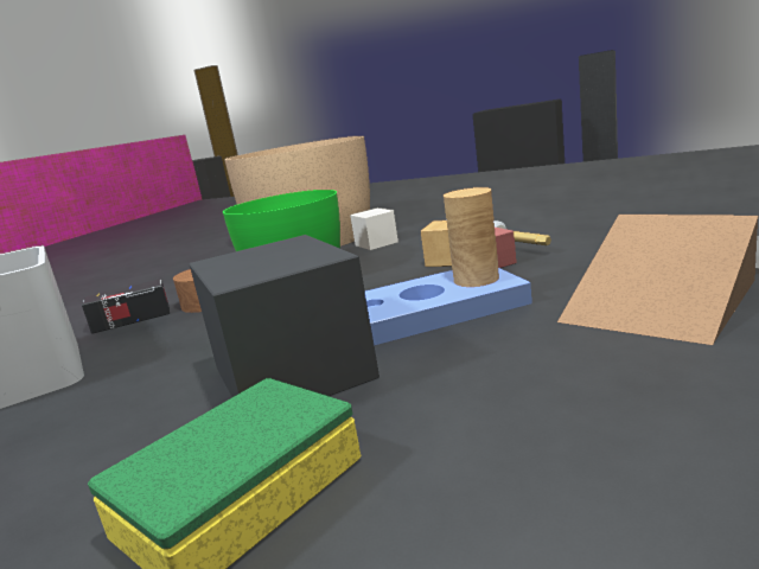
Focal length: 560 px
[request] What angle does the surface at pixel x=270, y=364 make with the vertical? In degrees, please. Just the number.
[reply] 0
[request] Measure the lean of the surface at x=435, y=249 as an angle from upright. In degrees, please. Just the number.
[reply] 0
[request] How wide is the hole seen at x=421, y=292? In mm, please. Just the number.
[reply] 33
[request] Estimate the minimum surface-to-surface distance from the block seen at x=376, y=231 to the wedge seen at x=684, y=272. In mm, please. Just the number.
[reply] 258
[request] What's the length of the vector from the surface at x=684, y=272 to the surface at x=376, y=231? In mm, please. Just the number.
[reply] 329
